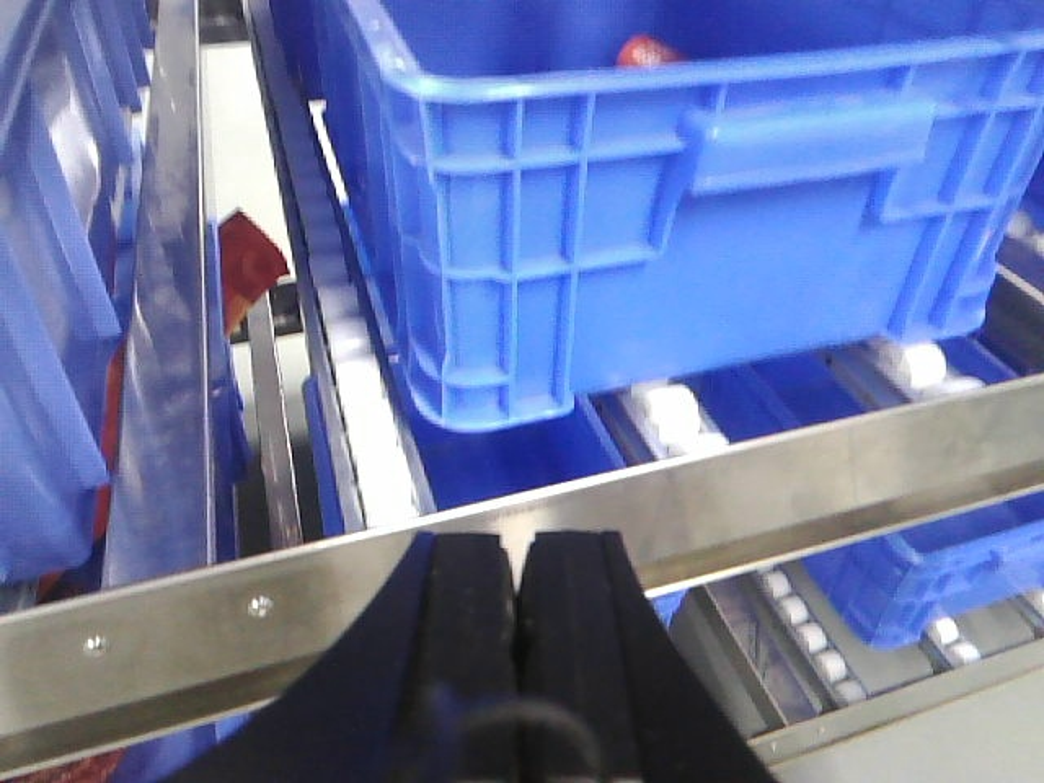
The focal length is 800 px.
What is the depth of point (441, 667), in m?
0.083
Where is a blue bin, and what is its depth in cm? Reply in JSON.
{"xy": [581, 224], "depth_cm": 33.0}
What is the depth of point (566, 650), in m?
0.086
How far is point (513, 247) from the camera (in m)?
0.323
